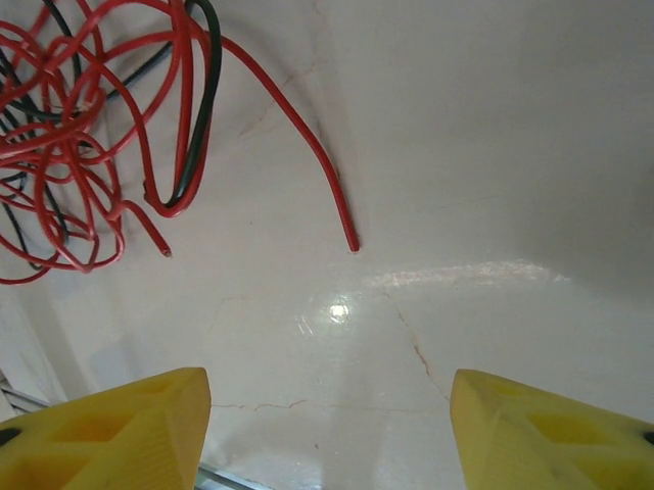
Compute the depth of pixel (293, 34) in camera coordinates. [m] 0.125m
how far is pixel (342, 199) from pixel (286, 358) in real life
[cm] 9.5cm
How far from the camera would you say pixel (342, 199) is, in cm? 13.8cm
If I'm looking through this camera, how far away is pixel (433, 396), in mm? 155mm
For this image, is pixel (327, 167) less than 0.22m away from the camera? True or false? true
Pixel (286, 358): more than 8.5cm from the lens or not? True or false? true
